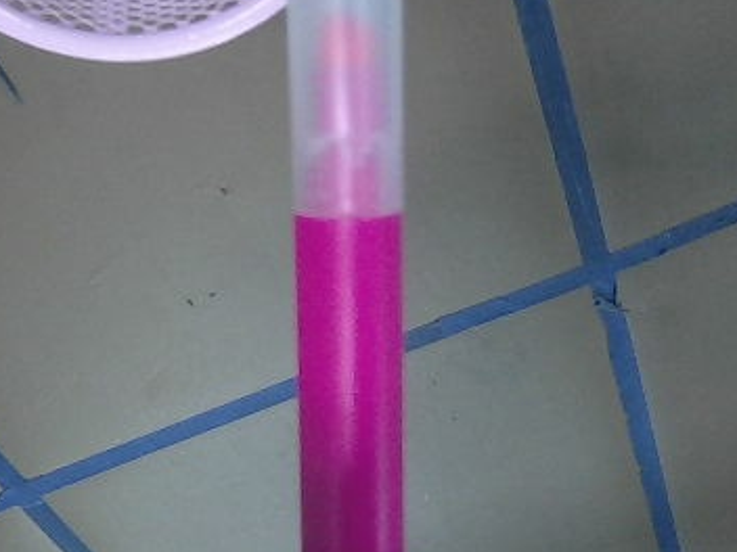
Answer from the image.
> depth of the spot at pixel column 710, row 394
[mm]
426 mm
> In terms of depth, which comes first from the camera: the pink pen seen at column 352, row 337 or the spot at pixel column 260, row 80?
the pink pen seen at column 352, row 337
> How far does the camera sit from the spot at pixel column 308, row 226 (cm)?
13.8 cm
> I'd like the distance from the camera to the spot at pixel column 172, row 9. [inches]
7.3 in
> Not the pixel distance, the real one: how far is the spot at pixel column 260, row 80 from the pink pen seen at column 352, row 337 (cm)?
17.3 cm
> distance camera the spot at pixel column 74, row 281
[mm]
323 mm
